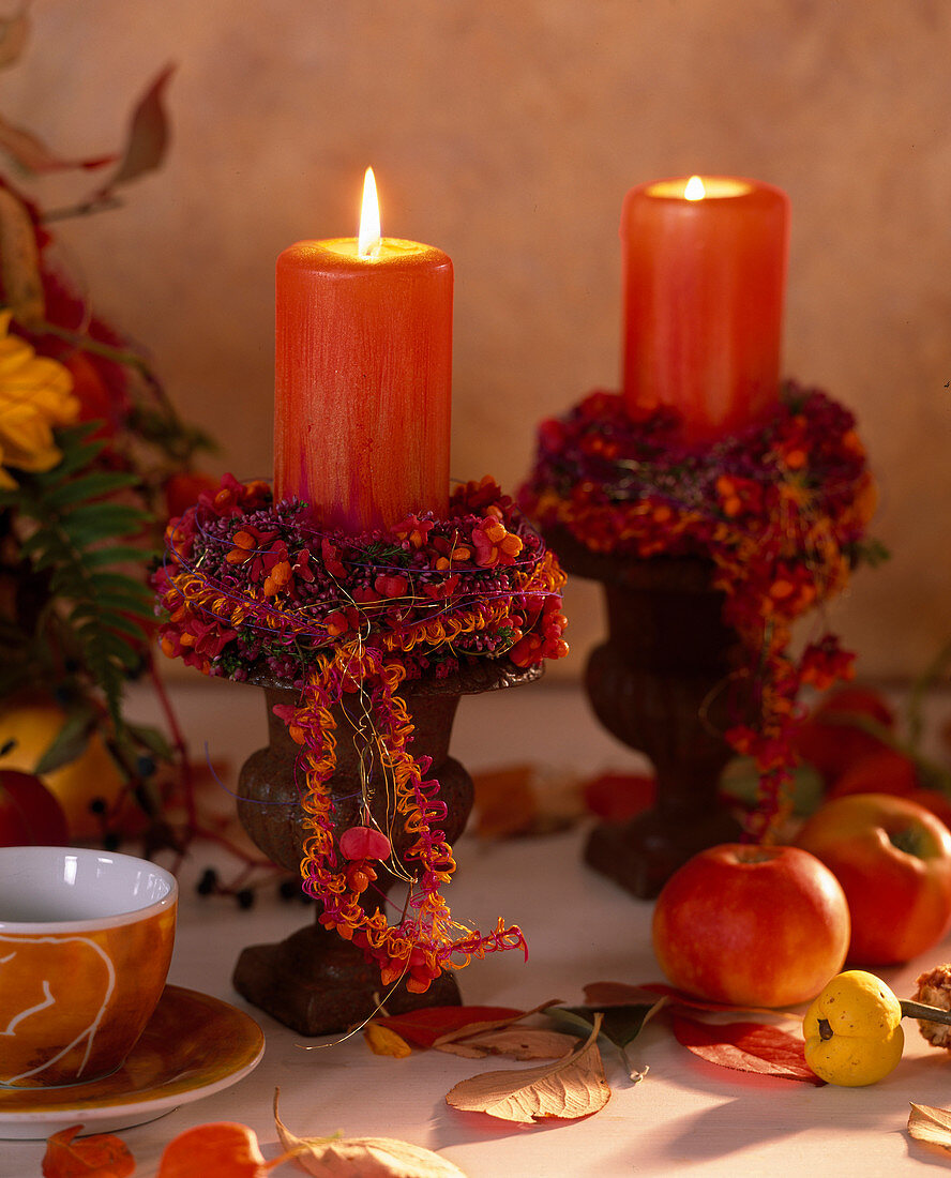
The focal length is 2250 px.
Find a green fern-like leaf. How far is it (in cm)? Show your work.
Position in the image: (87, 560)
Edges: (61, 431), (122, 729)
Span in the image = √((122 - 61)² + (729 - 431)²) = 304 px
Actual span ≈ 13.5 cm
Distance = focal length · actual span / span in the image = 2250 · 13.5 / 304 = 99.9 cm
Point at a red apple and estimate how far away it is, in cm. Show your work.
Position in the image: (752, 925)
Edges: (653, 927), (846, 925)
Span in the image = √((846 - 653)² + (927 - 925)²) = 193 px
Actual span ≈ 7.7 cm
Distance = focal length · actual span / span in the image = 2250 · 7.7 / 193 = 89.8 cm
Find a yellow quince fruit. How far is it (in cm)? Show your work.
Position in the image: (854, 1029)
Edges: (845, 1085), (863, 969)
Span in the image = √((863 - 845)² + (1085 - 969)²) = 117 px
Actual span ≈ 4.3 cm
Distance = focal length · actual span / span in the image = 2250 · 4.3 / 117 = 82.7 cm
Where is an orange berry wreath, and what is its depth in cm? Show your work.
Position in the image: (368, 649)
Edges: (313, 508), (439, 970)
Span in the image = √((439 - 313)² + (970 - 508)²) = 479 px
Actual span ≈ 17.6 cm
Distance = focal length · actual span / span in the image = 2250 · 17.6 / 479 = 82.7 cm
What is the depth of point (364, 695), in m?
0.83
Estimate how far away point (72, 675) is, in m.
1.05
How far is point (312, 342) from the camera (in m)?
0.84
